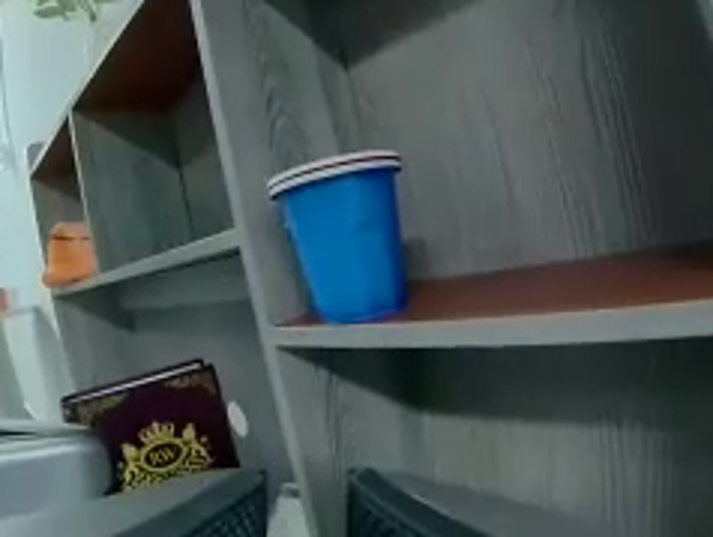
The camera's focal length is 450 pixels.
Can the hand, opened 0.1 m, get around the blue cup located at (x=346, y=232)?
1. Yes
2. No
1

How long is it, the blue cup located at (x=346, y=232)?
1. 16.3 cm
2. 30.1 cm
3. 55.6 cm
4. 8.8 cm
4

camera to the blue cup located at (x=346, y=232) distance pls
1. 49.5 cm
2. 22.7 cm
2

